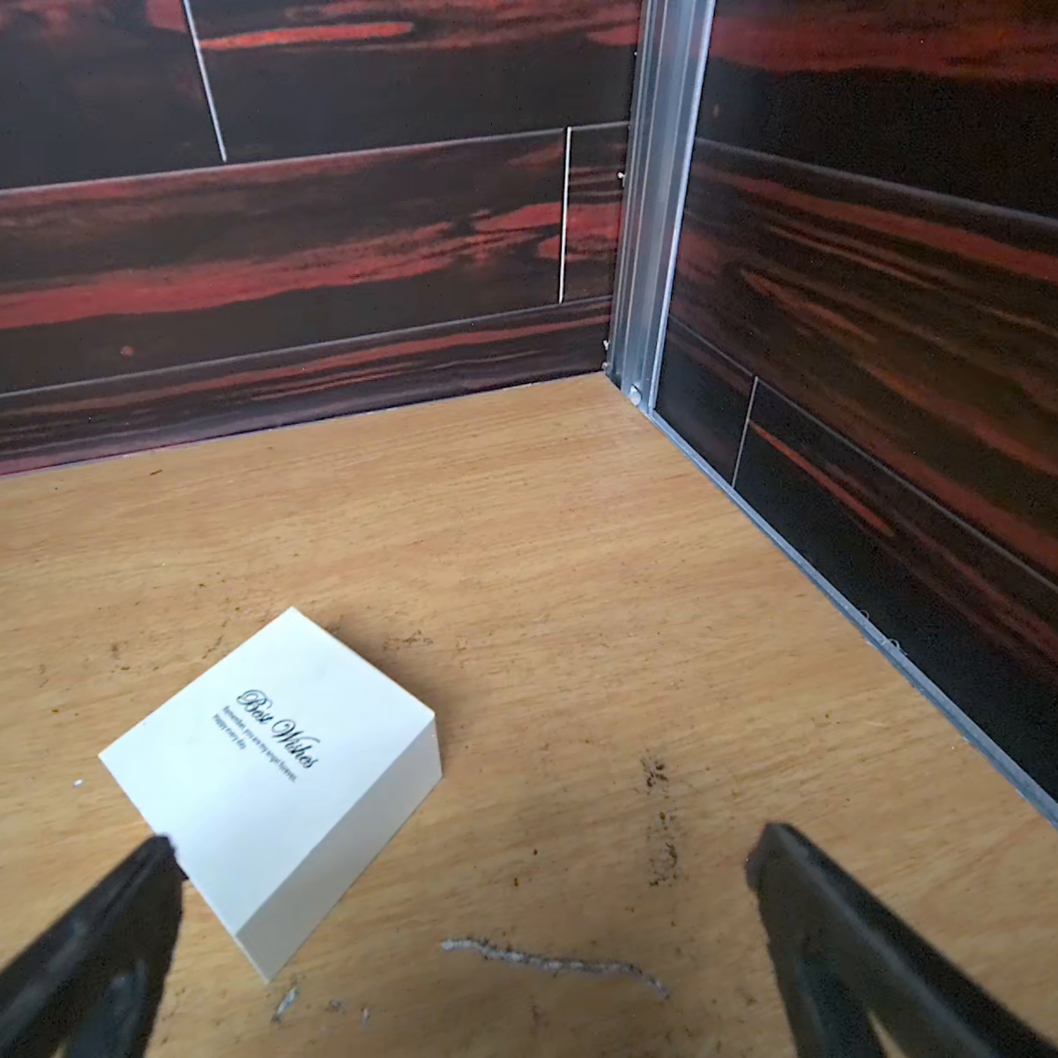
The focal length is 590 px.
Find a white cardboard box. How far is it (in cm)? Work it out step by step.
Position in the image: (282, 765)
Endpoints: (211, 668), (364, 867)
Size in the image = √((364 - 211)² + (867 - 668)²) = 251 px
Physical size ≈ 8.5 cm
Depth = focal length · physical size / size in the image = 590 · 8.5 / 251 = 20.0 cm
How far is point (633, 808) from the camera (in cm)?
21.0
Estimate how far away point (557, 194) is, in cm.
43.3
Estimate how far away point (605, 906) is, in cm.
18.6
